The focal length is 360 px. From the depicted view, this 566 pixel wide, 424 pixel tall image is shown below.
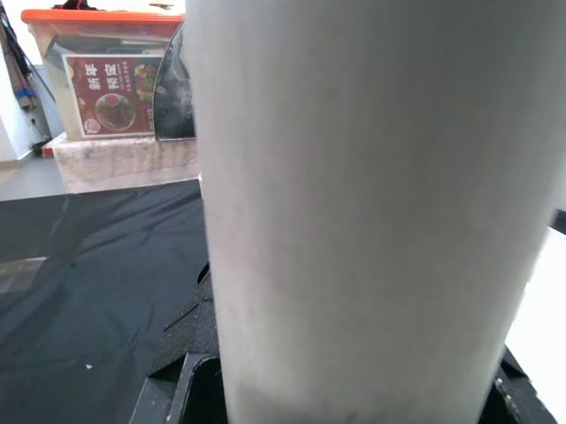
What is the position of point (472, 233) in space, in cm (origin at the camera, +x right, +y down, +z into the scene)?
(2.4, 0.3, 4.5)

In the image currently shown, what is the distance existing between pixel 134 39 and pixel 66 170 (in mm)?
354

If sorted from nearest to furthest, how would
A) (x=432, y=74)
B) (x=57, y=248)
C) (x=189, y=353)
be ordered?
(x=432, y=74)
(x=189, y=353)
(x=57, y=248)

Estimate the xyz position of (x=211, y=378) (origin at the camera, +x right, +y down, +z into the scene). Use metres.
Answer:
(-0.013, 0.030, 0.063)

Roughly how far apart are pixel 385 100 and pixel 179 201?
517 mm

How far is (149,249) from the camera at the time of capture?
0.414m

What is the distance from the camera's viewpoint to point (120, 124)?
0.882 metres

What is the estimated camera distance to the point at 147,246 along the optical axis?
422 mm

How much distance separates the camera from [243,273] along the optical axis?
0.054m

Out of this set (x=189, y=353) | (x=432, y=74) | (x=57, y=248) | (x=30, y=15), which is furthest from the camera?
(x=30, y=15)

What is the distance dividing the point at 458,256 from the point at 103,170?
3.153ft

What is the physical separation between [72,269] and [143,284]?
94 millimetres

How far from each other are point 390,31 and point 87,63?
956 millimetres

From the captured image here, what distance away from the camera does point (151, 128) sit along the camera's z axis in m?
0.899

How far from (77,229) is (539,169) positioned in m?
0.518

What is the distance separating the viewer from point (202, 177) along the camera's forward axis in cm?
5.5

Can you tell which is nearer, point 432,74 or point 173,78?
point 432,74

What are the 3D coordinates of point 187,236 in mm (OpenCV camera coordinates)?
(-120, 34, 437)

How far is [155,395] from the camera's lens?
0.198ft

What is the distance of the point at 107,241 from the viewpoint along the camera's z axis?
433 mm

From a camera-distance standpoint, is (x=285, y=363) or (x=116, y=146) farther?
(x=116, y=146)

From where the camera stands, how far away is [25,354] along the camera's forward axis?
28.2cm

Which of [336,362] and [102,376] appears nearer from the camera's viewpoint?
[336,362]
